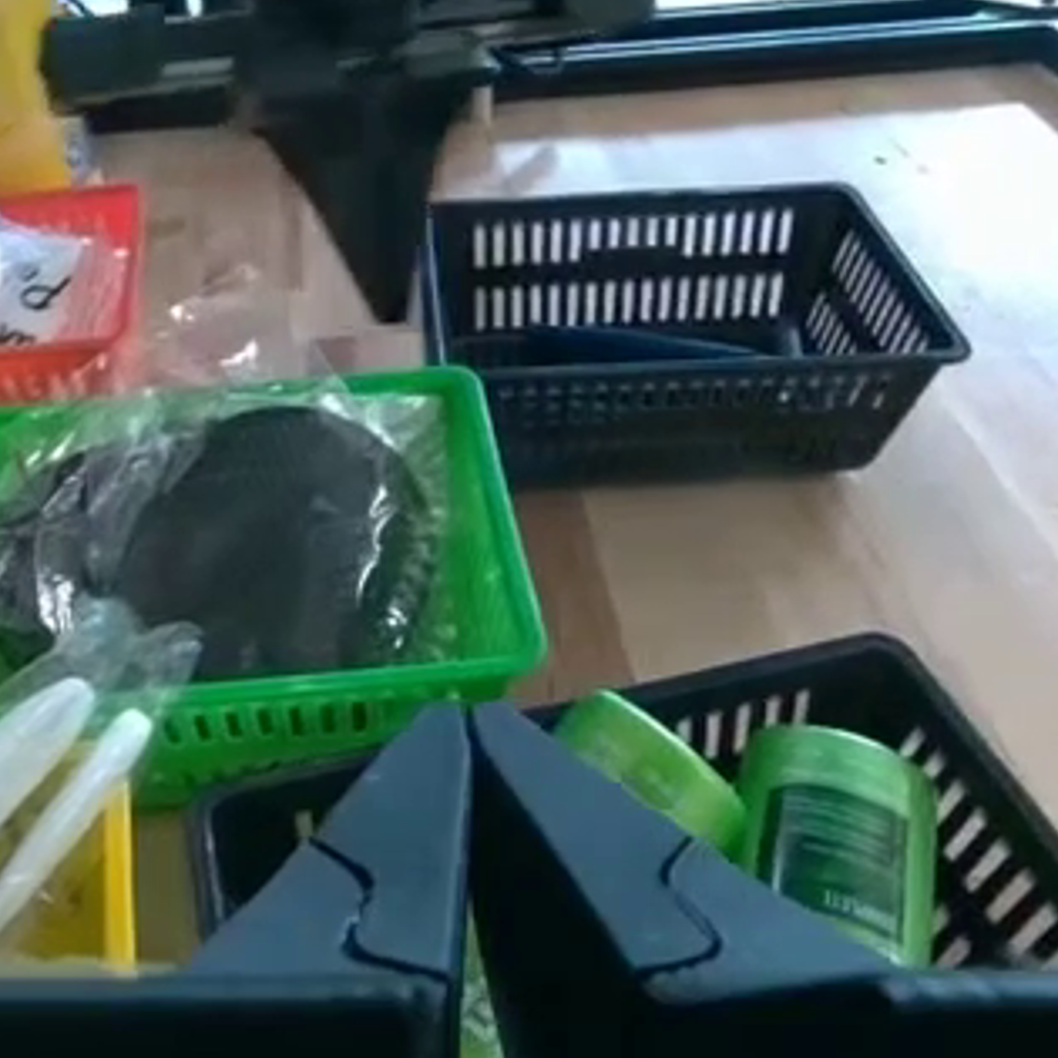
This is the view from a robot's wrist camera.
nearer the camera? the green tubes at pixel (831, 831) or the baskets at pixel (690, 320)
The green tubes.
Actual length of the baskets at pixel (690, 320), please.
Roughly 7.0 inches.
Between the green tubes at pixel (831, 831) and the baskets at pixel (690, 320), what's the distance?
Roughly 10.0 inches.
